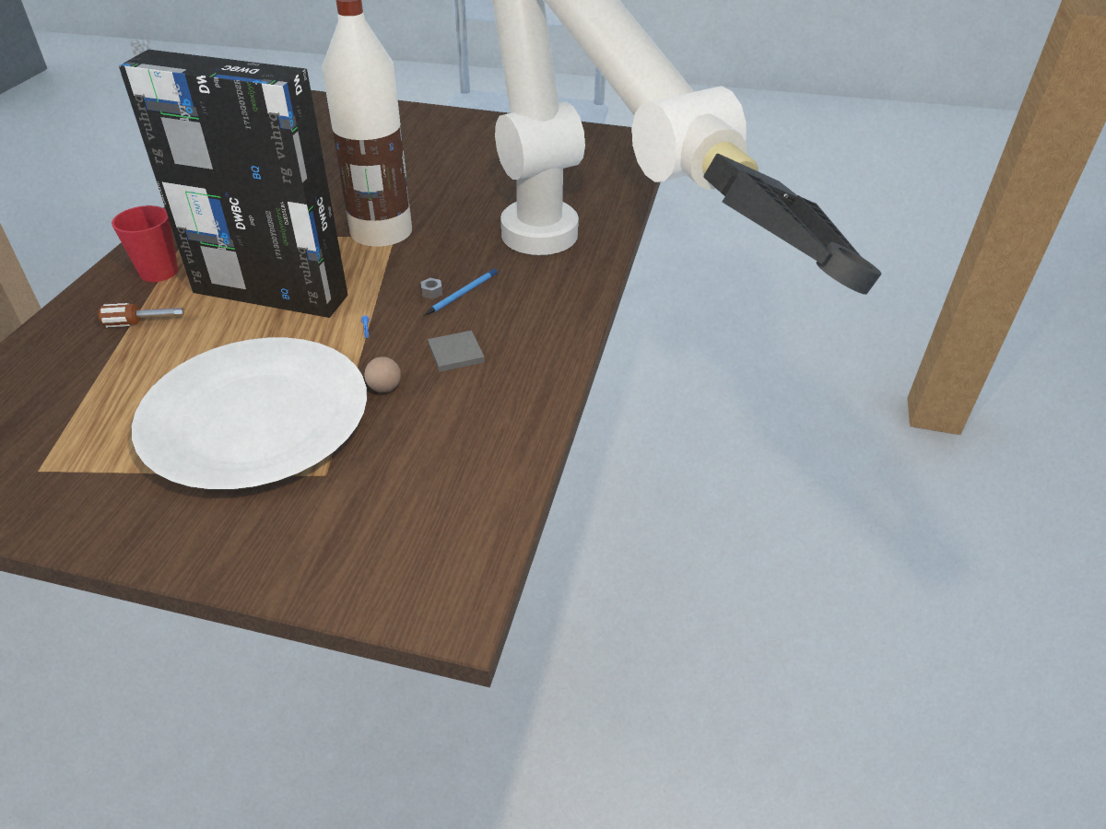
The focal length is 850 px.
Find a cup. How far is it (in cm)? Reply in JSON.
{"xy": [147, 243], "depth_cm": 106.8}
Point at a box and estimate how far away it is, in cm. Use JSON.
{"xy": [241, 178], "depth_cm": 95.3}
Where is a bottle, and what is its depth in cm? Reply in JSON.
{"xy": [367, 130], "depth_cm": 107.2}
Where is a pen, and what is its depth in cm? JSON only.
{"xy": [462, 291], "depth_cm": 109.4}
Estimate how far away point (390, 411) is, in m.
0.933
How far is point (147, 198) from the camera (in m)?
2.851
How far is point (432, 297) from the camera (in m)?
1.090
